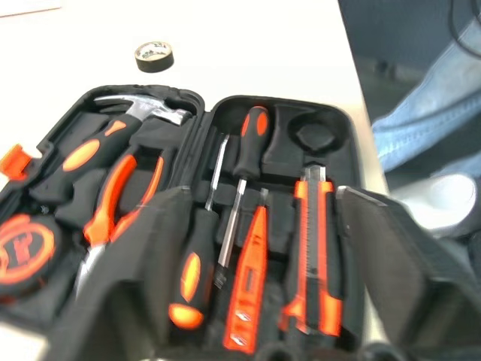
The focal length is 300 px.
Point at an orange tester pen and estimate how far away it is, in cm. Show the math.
Location: (248, 289)
Edges: (235, 277), (265, 281)
Size in the image = √((265 - 235)² + (281 - 277)²) = 30 px
Physical size ≈ 2.0 cm
Distance = focal length · physical size / size in the image = 300 · 2.0 / 30 = 20.0 cm
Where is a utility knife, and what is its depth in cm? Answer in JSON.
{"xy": [315, 256], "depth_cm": 20.9}
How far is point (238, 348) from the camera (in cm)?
17.7
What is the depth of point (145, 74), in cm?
38.4
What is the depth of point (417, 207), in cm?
43.6
